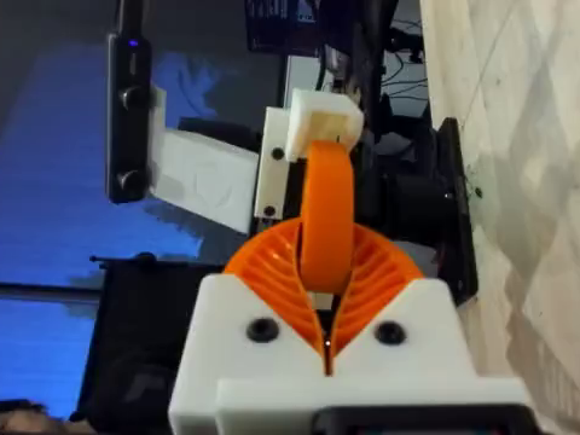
Looking at this photo, what's the depth of the surface at (163, 326)?
Answer: 1.87 m
Looking at this photo, what's the depth of the surface at (39, 340)?
Answer: 2.20 m
Looking at this photo, what's the depth of the surface at (354, 290)?
Answer: 0.16 m
Looking at this photo, what's the depth of the surface at (143, 189)?
Answer: 0.35 m
Looking at this photo, what's the depth of the surface at (482, 50)?
Answer: 0.41 m
